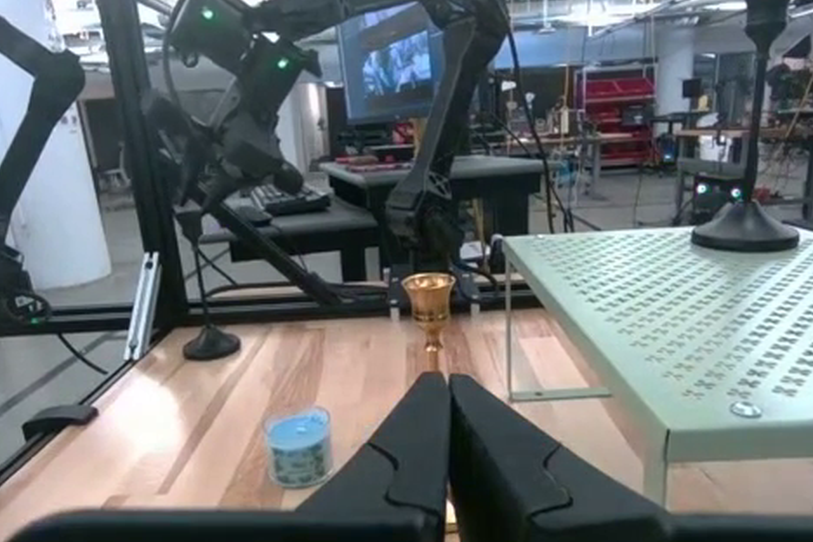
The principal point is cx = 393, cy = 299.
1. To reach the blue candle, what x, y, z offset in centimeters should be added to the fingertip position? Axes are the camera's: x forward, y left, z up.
[29.2, 7.8, -8.7]
